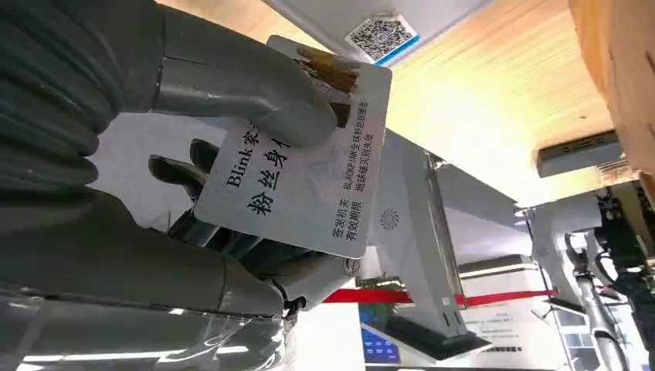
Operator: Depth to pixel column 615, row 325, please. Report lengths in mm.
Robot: Close to 1618 mm.
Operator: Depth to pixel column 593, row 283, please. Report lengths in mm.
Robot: Close to 1702 mm.
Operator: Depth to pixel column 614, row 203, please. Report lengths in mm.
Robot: Close to 1699 mm.
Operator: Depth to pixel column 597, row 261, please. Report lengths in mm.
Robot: Close to 1691 mm.
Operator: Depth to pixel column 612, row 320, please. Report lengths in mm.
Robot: Close to 1625 mm.
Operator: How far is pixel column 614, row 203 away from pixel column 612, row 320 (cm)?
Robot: ~57.9 cm
